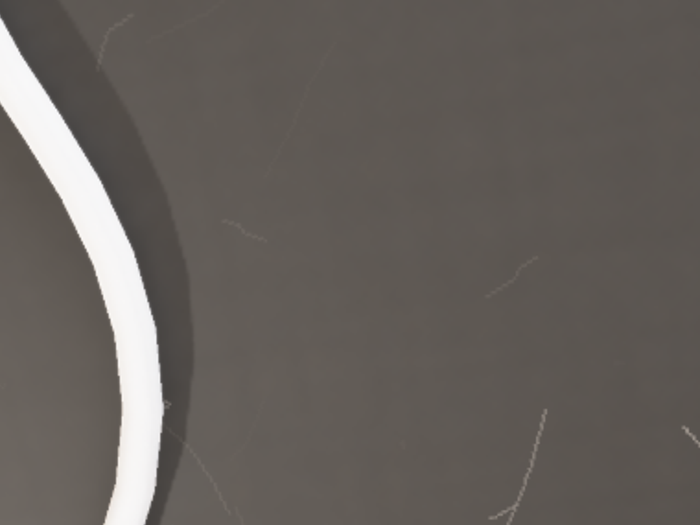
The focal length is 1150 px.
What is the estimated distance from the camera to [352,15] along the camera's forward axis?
0.157 m

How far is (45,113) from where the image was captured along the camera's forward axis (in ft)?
0.515

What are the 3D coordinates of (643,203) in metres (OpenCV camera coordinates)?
(0.041, -0.008, 0.163)

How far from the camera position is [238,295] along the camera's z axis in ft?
0.556

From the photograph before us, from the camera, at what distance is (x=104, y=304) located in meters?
0.171

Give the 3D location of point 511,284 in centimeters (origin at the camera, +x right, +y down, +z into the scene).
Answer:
(2.3, 0.3, 16.8)

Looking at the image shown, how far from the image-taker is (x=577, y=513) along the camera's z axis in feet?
0.584

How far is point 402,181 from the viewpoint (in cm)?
16.4

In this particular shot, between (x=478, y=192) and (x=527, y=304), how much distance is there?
1.8 cm

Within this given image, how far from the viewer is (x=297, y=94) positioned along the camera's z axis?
0.526 ft

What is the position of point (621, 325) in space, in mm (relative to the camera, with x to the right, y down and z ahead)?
(39, 9, 169)

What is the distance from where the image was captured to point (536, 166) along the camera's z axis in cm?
16.2

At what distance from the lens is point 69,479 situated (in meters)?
0.180
